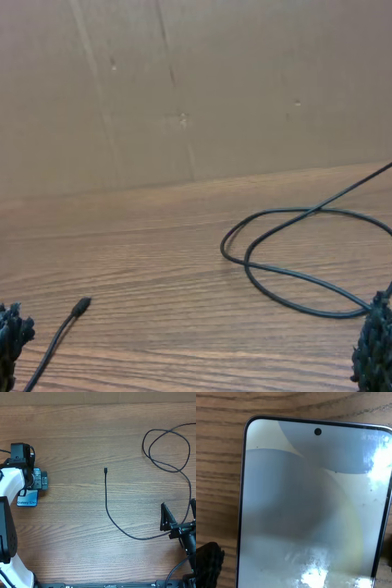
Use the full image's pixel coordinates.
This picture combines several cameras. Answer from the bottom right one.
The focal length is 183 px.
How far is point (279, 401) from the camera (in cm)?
9.7
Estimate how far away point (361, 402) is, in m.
0.091
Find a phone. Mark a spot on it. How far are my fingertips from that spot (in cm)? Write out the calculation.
Where the fingertips would meet: pixel (307, 552), depth ≈ 9.5 cm
Phone: pixel (315, 498), depth ≈ 9.1 cm
Forward = object depth - fingertip depth = 9.1 - 9.5 = -0.4 cm
Right of the fingertips ≈ 0.4 cm
Down from the fingertips ≈ -2.8 cm
Straight-line distance = √(forward² + right² + down²) = √((-0.4)² + 0.4² + (-2.8)²) = 2.9 cm
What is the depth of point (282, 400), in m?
0.096
